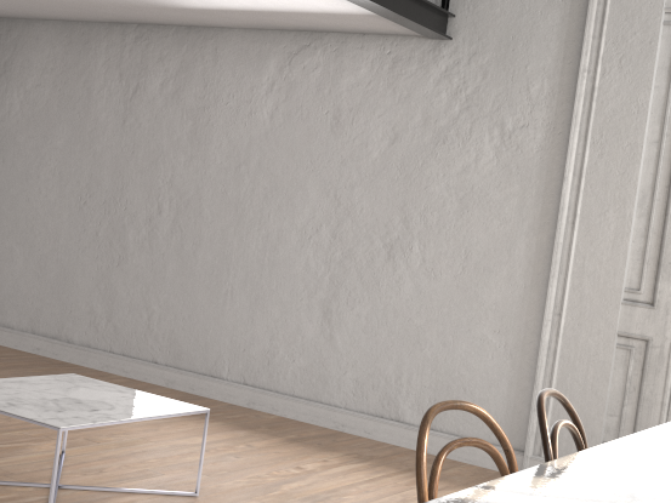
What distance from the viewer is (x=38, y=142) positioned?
828cm

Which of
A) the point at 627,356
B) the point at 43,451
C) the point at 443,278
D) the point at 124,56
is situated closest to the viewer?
the point at 43,451

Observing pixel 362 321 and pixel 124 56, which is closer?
pixel 362 321

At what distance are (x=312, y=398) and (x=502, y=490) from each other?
15.0ft

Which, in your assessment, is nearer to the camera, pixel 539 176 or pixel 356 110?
pixel 539 176

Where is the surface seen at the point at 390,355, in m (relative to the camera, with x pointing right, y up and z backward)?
(0.33, -0.63, -6.52)

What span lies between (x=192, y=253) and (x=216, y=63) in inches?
51.0

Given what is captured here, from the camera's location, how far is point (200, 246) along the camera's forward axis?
7375 mm

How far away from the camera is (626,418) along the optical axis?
5.72m

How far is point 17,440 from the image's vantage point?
18.0 feet

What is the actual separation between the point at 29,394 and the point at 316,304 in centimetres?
248

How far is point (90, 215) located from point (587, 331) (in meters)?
3.86

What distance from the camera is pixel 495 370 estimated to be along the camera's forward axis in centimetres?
613

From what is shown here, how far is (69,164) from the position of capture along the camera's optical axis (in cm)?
809

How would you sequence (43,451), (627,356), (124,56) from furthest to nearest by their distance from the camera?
(124,56)
(627,356)
(43,451)

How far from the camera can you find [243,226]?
718 cm

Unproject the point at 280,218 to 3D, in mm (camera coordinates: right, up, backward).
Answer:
(-348, 211, -7019)

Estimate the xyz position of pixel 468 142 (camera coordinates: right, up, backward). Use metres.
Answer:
(0.79, 0.64, -6.29)

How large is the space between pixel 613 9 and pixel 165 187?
3330 mm

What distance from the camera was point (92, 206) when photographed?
313 inches

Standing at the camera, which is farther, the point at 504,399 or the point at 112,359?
the point at 112,359

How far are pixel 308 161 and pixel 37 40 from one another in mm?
2701

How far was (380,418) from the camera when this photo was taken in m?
6.52
